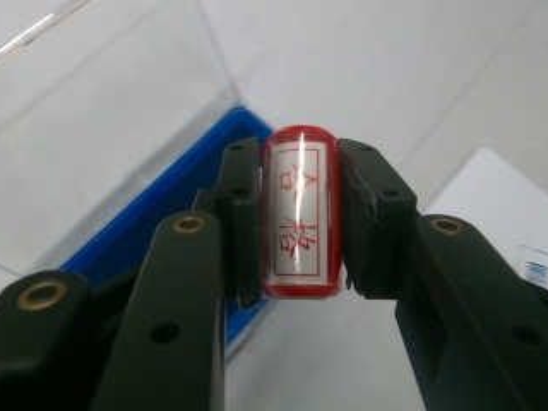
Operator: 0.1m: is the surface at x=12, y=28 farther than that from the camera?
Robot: Yes
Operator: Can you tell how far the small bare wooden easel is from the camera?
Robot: I don't see a small bare wooden easel.
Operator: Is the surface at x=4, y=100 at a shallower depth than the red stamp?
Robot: No
